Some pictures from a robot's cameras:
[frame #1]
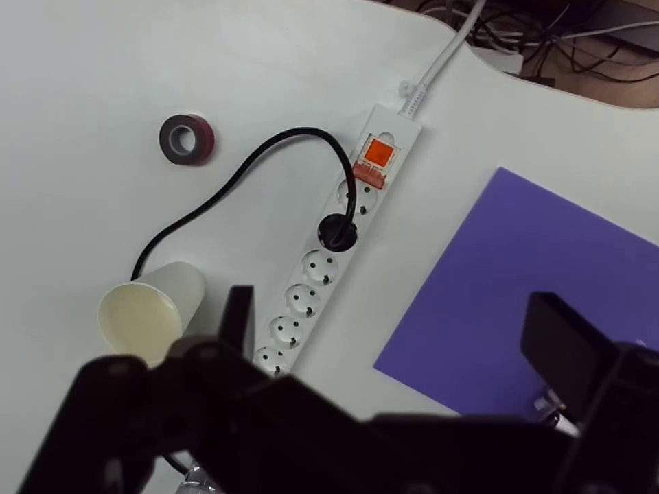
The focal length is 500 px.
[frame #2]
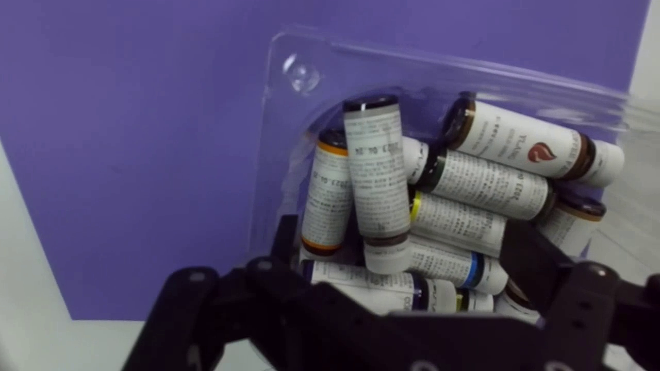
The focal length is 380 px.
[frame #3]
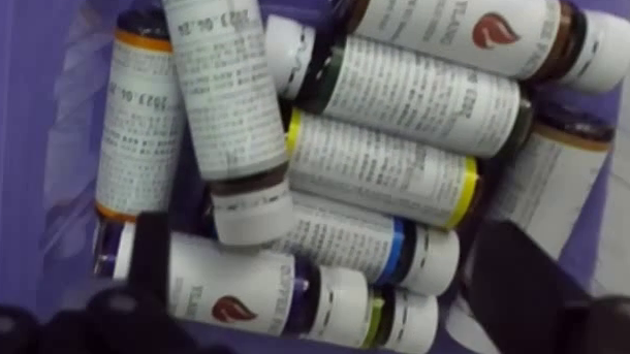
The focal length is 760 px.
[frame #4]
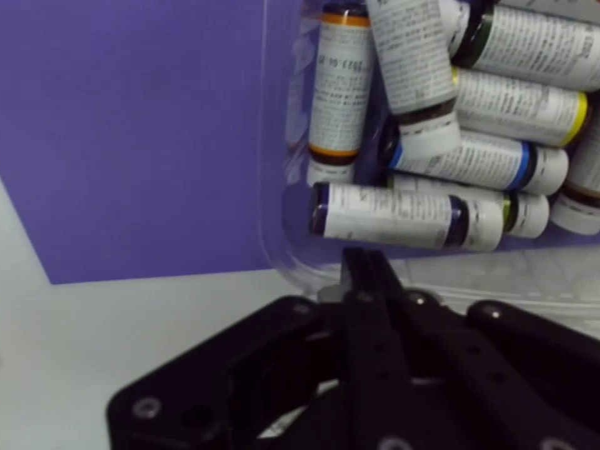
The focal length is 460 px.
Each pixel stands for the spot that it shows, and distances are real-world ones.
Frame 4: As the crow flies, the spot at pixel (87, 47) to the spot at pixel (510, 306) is 199 millimeters.
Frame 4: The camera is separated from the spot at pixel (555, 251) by 245 millimeters.
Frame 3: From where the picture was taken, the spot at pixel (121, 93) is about 202 millimeters away.
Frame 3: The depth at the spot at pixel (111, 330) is 111 millimeters.
